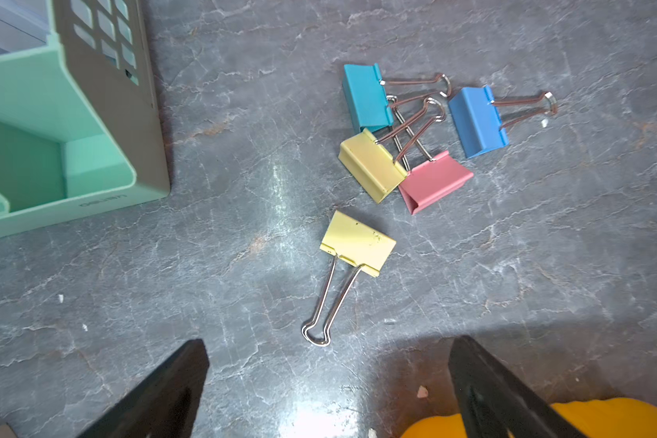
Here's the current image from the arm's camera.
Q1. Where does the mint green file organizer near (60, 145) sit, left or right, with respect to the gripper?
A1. left

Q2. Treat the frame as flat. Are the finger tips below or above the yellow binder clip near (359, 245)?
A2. below

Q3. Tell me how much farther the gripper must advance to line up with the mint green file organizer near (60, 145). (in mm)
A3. roughly 151 millimetres

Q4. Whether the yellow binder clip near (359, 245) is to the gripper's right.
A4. yes

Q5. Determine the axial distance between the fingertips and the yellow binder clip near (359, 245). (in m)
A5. roughly 0.105 metres

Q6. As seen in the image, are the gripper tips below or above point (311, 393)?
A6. above

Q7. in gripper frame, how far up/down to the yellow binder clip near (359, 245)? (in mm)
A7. down 33 millimetres

